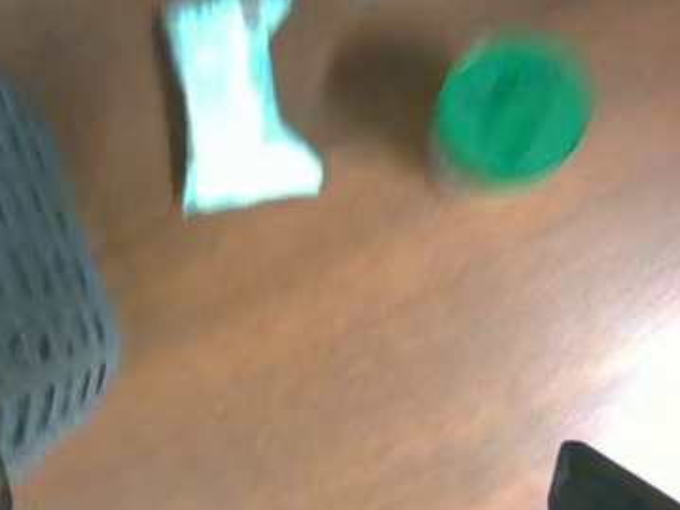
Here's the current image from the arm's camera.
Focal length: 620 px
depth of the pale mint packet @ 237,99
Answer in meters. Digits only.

0.342

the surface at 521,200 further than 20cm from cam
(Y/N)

Y.

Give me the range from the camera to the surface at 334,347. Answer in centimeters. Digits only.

37.1

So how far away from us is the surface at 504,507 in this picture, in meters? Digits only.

0.362

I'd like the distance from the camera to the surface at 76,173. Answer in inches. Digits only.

15.2

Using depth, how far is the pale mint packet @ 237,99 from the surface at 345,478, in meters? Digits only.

0.231

